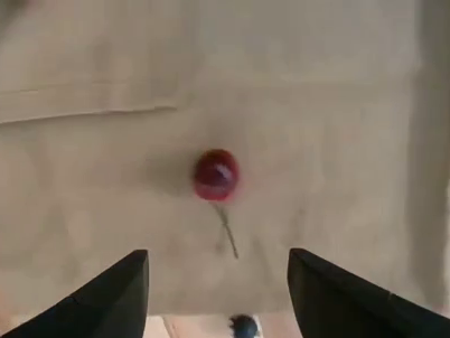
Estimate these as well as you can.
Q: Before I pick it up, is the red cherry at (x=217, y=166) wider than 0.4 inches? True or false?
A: True.
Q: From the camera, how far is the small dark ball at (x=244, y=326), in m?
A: 0.195 meters.
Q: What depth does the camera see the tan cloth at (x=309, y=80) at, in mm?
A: 156 millimeters.
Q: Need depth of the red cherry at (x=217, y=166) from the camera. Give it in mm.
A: 161 millimeters.
